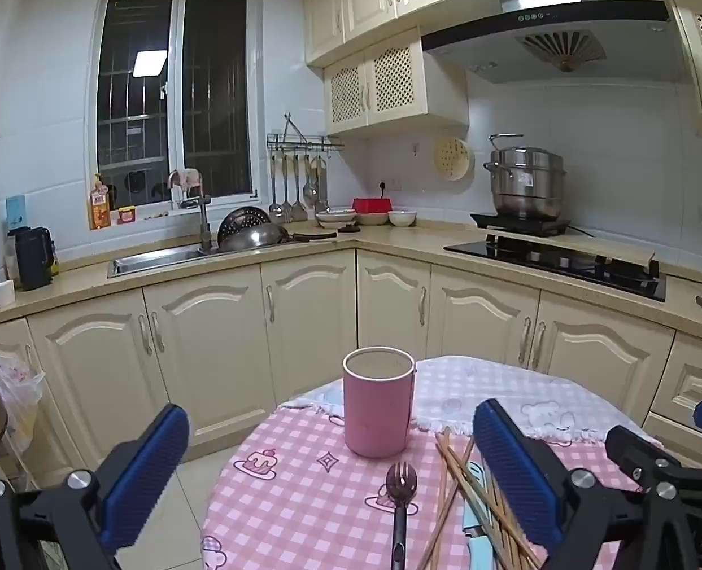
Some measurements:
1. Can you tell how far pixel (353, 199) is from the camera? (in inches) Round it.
82 in
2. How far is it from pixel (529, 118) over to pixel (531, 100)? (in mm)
88 mm
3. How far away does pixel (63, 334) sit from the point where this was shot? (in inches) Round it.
32 in
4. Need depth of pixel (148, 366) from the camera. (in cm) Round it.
101 cm
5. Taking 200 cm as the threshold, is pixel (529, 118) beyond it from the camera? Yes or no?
no
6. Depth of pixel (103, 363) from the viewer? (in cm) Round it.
90 cm
